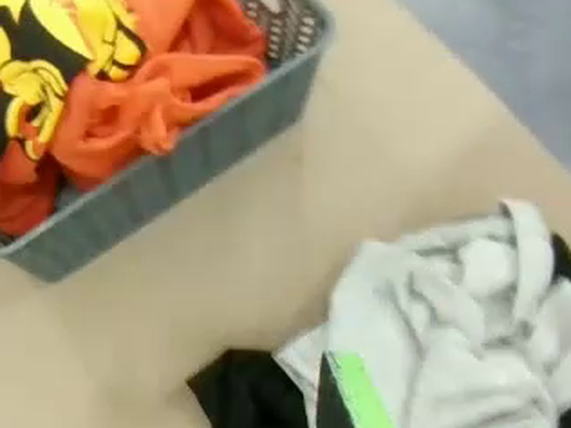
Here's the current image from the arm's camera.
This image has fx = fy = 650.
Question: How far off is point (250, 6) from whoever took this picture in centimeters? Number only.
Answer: 56.0

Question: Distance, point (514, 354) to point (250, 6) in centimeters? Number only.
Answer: 36.0

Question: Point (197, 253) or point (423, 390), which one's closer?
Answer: point (423, 390)

